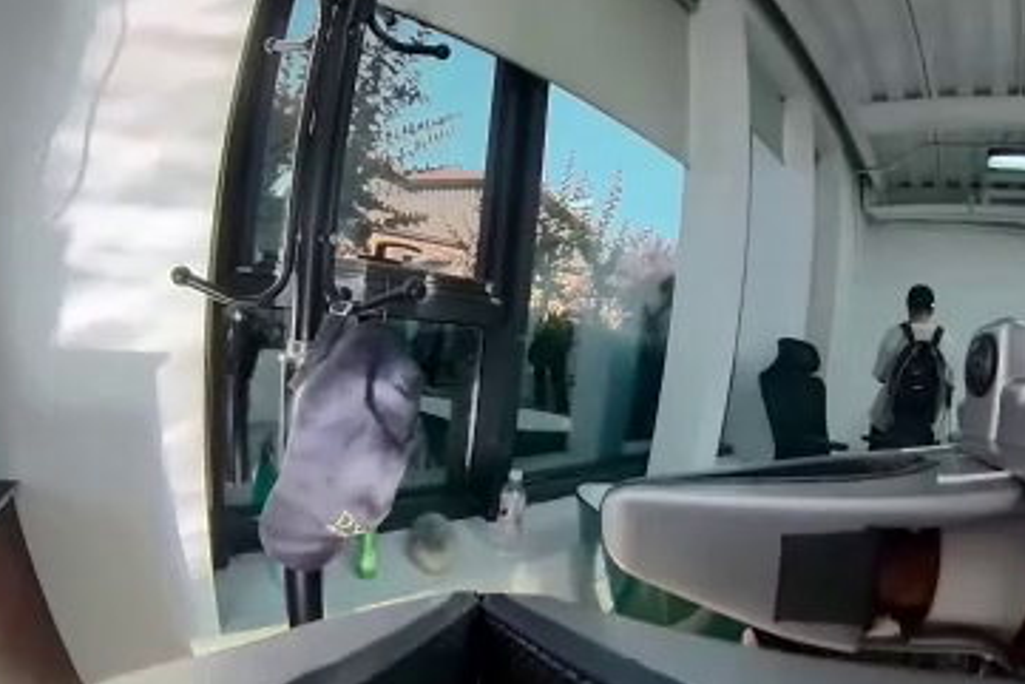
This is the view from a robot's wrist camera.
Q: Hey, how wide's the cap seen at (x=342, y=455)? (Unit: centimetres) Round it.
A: 11 centimetres
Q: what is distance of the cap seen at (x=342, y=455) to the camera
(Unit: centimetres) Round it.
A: 37 centimetres
